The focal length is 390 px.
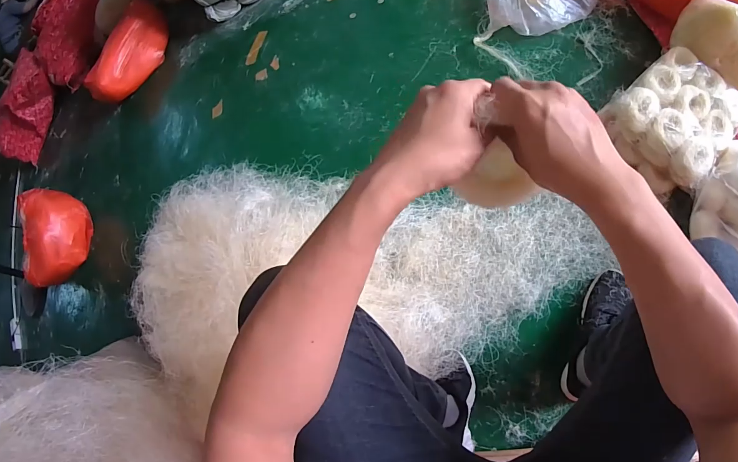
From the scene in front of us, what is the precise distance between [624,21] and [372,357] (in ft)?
3.652

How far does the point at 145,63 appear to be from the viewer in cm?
129.4

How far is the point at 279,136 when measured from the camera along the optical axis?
3.458 ft

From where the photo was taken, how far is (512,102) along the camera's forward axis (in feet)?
0.894

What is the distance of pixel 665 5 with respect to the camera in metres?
0.667

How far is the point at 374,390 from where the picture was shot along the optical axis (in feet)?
1.195

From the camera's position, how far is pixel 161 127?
1.244m

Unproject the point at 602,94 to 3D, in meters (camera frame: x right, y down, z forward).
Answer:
(0.587, -0.361, 0.811)

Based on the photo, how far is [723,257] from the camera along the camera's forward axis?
0.247 meters

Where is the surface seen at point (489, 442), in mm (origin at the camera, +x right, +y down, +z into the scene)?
(240, 474, 729)

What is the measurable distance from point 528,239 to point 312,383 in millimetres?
628

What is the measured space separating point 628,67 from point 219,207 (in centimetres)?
106.9

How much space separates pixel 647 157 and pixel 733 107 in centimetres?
26.2

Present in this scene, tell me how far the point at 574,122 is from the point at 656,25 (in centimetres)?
94.8

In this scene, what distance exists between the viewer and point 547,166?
26.3 centimetres

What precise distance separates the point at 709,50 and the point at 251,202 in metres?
1.125

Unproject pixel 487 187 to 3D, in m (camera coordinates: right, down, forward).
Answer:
(0.114, -0.043, 0.358)

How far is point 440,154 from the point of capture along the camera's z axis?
28.1 cm
